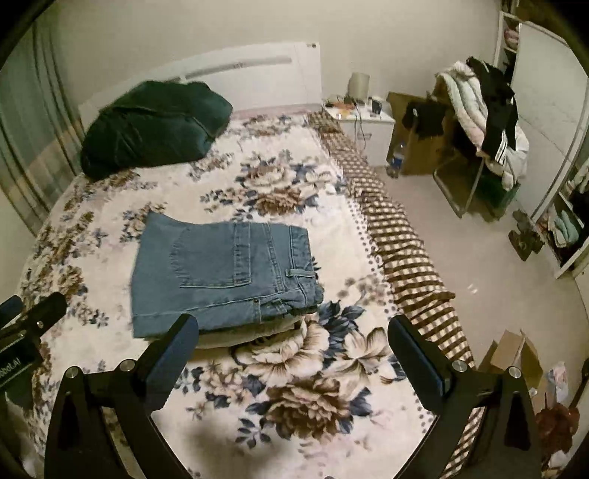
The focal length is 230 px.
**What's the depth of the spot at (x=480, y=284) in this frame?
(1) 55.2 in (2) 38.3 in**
2

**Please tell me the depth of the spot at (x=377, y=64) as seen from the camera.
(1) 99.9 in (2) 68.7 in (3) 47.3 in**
3

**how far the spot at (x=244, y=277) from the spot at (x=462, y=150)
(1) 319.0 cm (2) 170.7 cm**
2

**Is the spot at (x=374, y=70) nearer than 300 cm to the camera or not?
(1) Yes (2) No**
1

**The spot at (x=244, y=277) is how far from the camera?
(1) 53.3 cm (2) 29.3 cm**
2

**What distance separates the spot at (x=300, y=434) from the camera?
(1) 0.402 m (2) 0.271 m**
2

